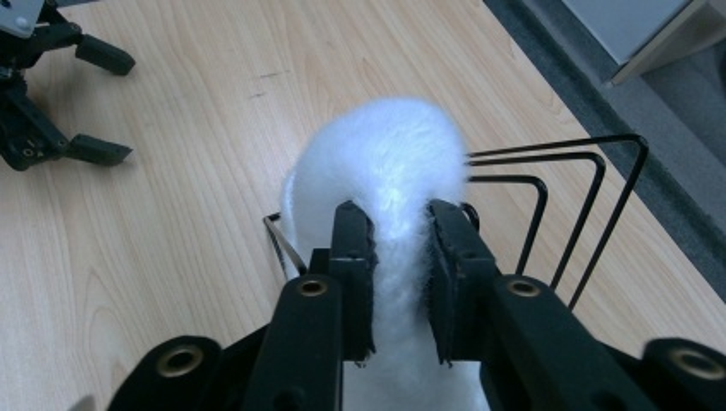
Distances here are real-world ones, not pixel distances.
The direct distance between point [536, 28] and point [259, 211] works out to 1424 mm.
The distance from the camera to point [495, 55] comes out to 413 mm.
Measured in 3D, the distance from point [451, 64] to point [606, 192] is 203 mm.
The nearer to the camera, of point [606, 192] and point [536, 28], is point [606, 192].
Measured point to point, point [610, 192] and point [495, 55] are 188 mm apart.
